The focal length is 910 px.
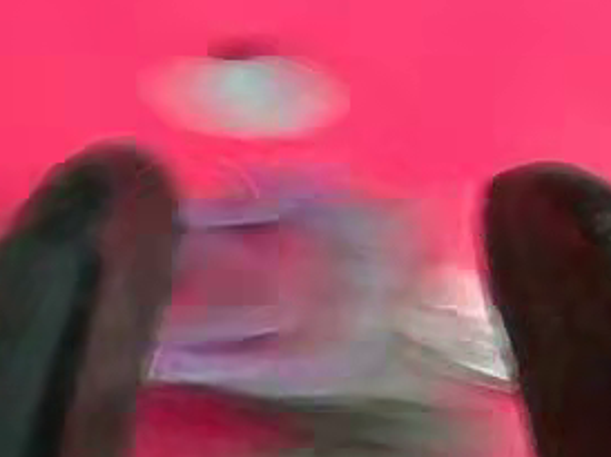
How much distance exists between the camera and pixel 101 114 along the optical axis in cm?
19.6

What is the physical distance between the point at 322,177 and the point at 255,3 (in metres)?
0.052

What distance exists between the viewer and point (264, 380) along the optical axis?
0.166 metres

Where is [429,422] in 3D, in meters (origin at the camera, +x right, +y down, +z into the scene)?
(0.022, 0.034, 0.166)

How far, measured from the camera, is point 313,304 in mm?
173

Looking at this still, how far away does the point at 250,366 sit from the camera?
0.547ft

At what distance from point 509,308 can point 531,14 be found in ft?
0.472

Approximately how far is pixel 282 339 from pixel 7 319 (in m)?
0.108

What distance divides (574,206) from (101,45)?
0.148 metres

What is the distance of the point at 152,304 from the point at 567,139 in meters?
0.141

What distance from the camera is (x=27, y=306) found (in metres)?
0.065

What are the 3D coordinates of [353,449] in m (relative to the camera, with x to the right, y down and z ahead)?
(0.008, 0.038, 0.163)

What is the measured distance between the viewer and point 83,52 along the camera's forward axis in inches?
8.06

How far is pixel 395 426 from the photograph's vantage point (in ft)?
0.540

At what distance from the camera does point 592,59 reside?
0.218 m

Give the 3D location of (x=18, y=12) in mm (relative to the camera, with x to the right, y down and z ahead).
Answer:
(-68, -51, 209)

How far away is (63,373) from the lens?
62 mm
